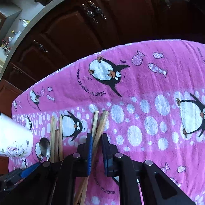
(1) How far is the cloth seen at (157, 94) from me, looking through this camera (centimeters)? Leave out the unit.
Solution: 10
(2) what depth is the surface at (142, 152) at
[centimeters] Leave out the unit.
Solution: 10
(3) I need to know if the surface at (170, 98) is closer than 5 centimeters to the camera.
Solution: No.
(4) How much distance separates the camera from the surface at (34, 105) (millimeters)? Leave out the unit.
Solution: 212
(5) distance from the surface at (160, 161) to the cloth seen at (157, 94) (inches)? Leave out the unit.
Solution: 3
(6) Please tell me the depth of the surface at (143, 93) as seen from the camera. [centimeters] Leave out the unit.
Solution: 11
